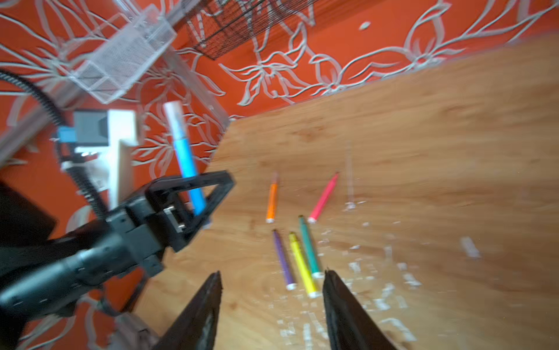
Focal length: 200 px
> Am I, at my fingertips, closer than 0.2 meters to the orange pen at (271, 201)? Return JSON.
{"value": false}
